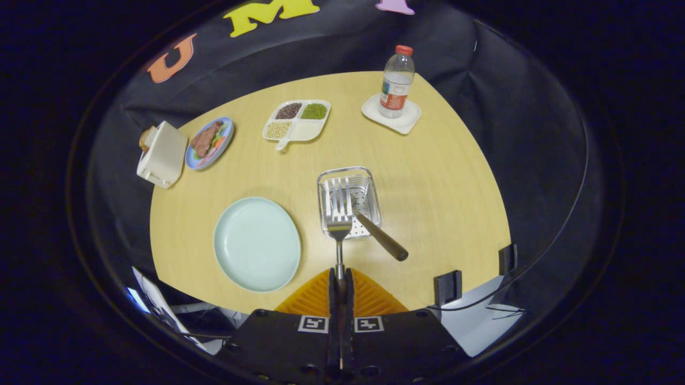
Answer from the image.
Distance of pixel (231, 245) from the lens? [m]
Roughly 0.281m
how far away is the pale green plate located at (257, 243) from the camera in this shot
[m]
Roughly 0.284m
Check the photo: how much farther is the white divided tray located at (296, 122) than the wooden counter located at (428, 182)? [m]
Roughly 0.056m
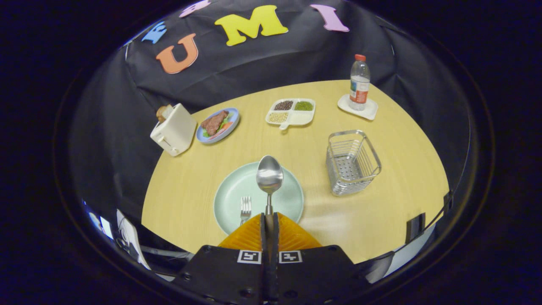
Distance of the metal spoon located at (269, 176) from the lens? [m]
Roughly 0.161m
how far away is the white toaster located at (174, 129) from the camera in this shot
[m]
Roughly 0.399m
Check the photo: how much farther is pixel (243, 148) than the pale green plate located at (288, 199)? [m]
Roughly 0.139m
